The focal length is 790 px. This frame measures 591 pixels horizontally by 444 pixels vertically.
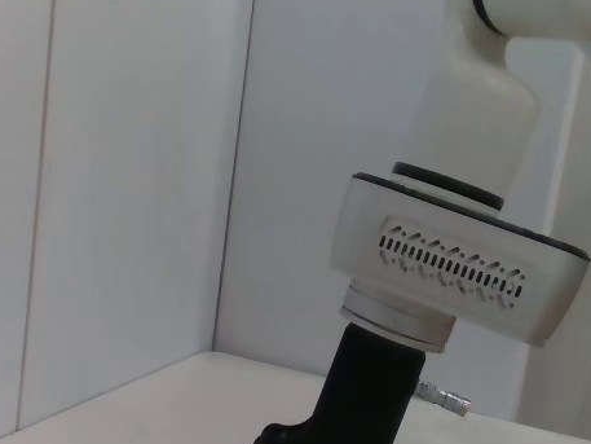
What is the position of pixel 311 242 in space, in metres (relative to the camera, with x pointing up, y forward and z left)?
(-0.026, 0.987, -0.019)

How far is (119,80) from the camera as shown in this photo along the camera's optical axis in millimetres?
743

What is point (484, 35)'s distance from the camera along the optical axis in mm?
387

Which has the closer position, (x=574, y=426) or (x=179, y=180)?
(x=179, y=180)

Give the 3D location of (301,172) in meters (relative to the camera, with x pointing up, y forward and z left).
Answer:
(0.061, 0.987, -0.008)

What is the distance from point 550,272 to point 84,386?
0.55 m

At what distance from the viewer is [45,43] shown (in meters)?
0.64

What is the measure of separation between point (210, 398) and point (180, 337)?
11.4cm

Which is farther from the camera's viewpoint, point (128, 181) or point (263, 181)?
point (263, 181)

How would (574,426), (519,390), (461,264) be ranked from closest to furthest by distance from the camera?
(461,264)
(519,390)
(574,426)

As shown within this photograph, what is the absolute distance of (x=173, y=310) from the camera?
0.91m

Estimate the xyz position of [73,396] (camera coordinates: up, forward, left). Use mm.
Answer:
(-168, 746, 214)

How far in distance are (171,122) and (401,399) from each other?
21.68 inches

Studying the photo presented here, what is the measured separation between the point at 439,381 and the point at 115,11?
55.9 cm

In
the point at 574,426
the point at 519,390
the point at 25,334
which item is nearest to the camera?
the point at 25,334

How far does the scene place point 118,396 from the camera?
0.80m

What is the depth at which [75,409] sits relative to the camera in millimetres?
747

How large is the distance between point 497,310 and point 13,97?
0.43 m

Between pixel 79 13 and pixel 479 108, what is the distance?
0.42 meters

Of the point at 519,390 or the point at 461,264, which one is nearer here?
the point at 461,264

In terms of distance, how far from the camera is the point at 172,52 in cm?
82.8

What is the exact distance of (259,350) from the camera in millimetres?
1012

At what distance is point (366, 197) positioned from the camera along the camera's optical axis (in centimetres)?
34.1
